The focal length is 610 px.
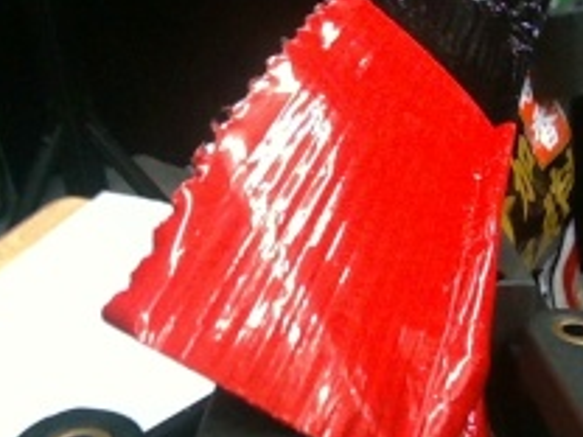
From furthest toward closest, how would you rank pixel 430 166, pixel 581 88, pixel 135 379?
pixel 135 379, pixel 581 88, pixel 430 166

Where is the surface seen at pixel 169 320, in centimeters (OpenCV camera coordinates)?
(-1.2, 1.1, 6.4)

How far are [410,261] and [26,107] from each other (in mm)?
1580

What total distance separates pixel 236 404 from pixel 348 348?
1.4cm

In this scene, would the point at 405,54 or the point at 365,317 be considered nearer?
the point at 365,317

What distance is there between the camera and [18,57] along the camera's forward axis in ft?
4.685

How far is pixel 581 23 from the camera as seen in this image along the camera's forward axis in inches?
5.46

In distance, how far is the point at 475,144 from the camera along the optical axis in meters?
0.088

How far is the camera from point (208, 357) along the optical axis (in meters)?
0.063

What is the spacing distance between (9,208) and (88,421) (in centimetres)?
174.3

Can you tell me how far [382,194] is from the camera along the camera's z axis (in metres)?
0.079

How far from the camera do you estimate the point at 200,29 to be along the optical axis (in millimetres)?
1371

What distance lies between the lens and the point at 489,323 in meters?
0.074

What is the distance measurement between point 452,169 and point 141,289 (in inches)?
1.80

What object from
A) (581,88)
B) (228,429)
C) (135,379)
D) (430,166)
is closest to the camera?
(228,429)

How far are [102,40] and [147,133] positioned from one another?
9.70 inches

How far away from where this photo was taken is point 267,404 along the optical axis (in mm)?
62

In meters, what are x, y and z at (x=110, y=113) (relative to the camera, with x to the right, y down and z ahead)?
(-0.461, -0.270, 1.598)

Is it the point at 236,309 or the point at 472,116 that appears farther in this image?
the point at 472,116

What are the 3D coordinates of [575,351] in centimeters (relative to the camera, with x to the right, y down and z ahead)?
(3.2, 1.5, 6.7)

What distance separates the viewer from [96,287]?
1.676ft

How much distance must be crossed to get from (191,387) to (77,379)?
79 millimetres

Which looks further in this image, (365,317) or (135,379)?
(135,379)
